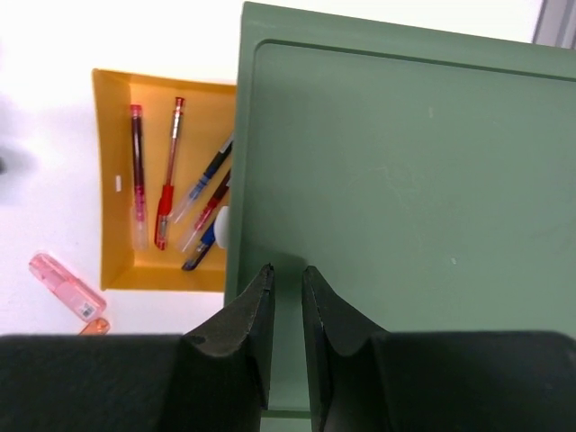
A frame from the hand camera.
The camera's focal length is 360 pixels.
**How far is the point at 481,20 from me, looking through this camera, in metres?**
0.344 m

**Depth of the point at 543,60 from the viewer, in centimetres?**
14.3 cm

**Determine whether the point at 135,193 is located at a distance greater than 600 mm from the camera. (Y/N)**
N

